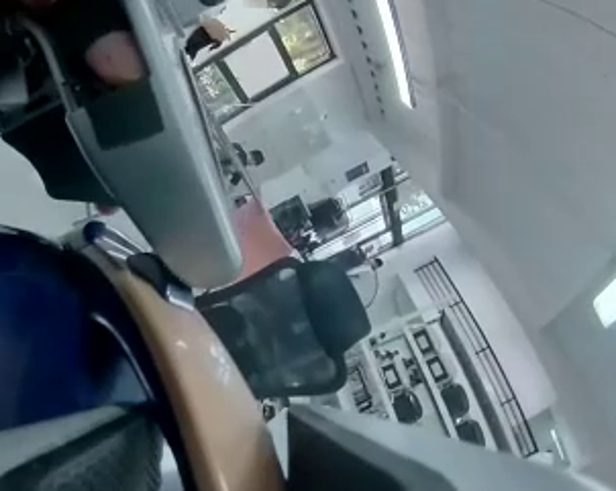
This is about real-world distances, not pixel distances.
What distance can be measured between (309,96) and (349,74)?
635 mm

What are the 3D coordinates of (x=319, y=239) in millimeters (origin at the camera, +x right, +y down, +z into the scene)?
(212, -114, 5811)

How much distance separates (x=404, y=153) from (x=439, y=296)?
4.604 m

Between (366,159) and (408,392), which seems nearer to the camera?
(408,392)

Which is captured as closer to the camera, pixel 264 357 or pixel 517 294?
pixel 264 357

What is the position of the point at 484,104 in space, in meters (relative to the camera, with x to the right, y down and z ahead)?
(1.470, -1.121, 2.358)

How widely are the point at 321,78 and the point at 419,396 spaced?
12.763 feet

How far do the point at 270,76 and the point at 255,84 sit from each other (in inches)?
9.03

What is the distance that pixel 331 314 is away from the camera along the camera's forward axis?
98.8 cm

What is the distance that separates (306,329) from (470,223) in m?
3.242

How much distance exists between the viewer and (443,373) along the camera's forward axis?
2.652m

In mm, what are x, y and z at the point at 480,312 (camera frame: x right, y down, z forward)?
(4241, 1579, 7318)

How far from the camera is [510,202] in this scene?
8.816 feet

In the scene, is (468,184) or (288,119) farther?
(288,119)

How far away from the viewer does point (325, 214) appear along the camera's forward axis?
18.524ft

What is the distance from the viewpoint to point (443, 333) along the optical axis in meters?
3.024

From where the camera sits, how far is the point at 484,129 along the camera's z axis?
8.316 ft

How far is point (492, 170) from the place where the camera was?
2.732 m

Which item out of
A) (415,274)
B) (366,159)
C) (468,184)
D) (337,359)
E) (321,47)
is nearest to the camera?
(337,359)

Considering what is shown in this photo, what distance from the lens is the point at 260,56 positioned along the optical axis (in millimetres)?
3753

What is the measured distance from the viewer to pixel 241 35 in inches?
137.52

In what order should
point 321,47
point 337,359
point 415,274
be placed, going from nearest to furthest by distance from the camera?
point 337,359 → point 321,47 → point 415,274

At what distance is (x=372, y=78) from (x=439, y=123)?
1640 mm
